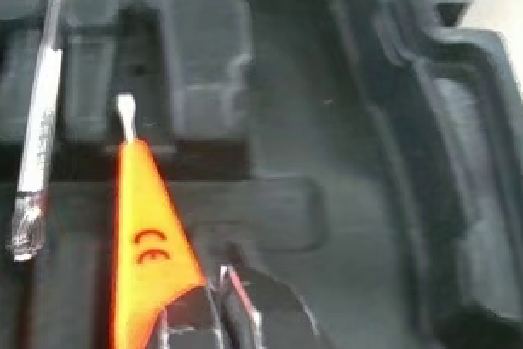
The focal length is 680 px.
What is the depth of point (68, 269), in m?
0.125
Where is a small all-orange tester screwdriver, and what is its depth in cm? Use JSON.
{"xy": [145, 249], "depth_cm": 10.6}
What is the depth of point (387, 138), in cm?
15.0
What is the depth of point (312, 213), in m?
0.137
